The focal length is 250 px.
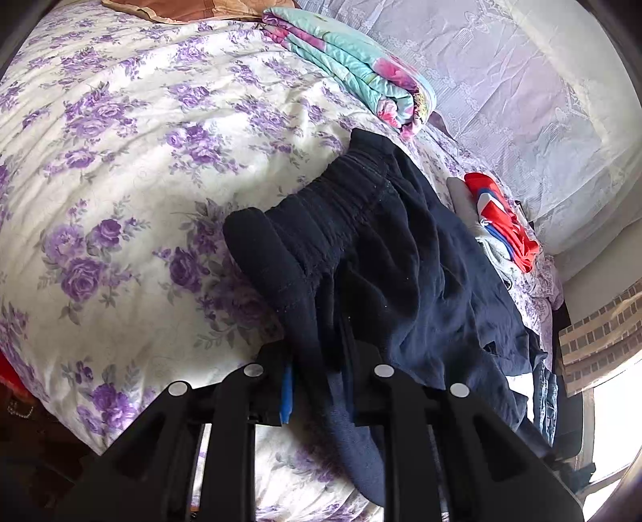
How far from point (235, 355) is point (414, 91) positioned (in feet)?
1.63

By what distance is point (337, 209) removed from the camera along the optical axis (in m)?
0.17

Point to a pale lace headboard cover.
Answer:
(522, 80)

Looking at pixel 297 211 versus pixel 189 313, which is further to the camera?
pixel 297 211

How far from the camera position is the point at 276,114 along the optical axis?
213 millimetres

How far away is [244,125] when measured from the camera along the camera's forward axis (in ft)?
0.58

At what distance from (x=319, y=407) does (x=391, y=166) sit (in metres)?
0.23

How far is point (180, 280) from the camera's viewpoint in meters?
0.10

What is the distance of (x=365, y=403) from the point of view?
0.07 metres

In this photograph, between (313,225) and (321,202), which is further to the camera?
(321,202)

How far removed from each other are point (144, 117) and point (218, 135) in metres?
0.06

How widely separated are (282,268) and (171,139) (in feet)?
0.38

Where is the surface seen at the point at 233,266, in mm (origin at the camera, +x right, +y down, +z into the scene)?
(-43, 1, 119)

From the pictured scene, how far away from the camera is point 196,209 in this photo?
0.12 meters

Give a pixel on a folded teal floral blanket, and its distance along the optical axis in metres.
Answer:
(353, 68), 0.365 metres

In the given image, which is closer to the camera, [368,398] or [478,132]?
[368,398]

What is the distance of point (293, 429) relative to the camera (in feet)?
0.32

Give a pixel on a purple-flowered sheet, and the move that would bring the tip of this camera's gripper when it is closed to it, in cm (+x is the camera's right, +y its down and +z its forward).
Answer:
(120, 169), offset (-10.7, -8.6, -3.6)

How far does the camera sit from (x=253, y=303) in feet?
0.38

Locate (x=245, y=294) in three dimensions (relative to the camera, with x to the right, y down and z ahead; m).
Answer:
(-0.036, 0.015, 0.117)
